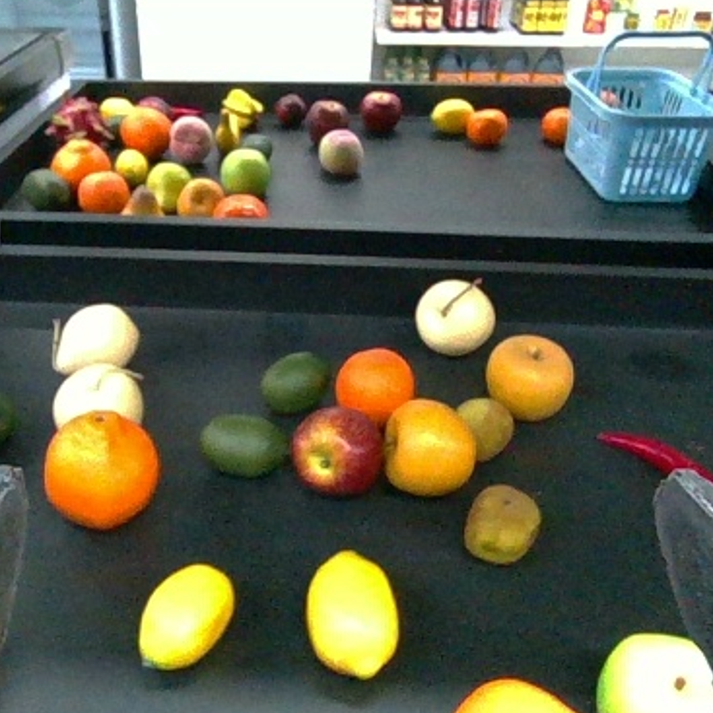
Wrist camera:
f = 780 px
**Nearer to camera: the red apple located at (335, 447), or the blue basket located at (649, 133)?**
The red apple

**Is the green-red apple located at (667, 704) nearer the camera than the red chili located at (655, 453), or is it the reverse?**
The green-red apple

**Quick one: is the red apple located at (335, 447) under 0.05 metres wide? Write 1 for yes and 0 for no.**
0

